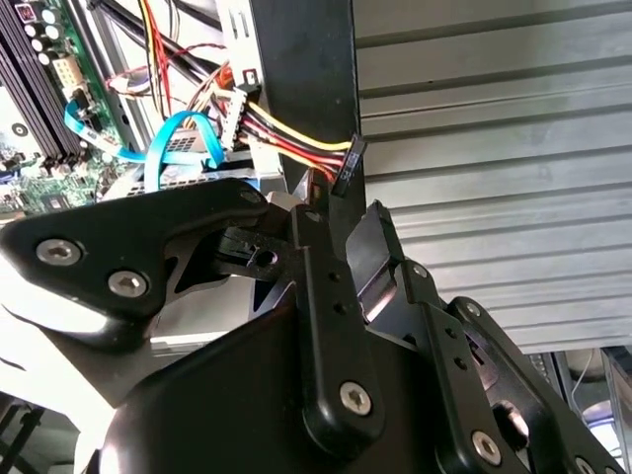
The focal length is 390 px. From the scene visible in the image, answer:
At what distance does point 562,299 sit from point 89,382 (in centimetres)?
53.2

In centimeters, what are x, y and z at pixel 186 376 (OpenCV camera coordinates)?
(-2.0, 2.2, 6.1)

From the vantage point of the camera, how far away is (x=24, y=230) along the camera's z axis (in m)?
0.07

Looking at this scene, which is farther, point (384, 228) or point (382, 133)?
point (382, 133)

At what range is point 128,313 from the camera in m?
0.07

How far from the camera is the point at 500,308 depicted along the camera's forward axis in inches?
18.79

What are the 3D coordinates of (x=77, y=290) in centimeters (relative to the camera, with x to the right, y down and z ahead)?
(-3.9, 0.9, 6.3)

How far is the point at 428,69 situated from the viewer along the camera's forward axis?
313 millimetres

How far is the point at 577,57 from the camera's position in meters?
0.31

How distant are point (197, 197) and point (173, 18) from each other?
0.23 meters

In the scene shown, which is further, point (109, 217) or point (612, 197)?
point (612, 197)

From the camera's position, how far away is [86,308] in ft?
0.20

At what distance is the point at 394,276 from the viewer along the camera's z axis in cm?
12.2

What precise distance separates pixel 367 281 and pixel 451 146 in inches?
10.40

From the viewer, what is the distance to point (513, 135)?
0.35m

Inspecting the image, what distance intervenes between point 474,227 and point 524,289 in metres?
0.12

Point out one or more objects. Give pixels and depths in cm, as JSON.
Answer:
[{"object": "black power connector", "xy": [348, 164], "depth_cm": 14.4}]

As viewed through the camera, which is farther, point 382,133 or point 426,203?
point 426,203
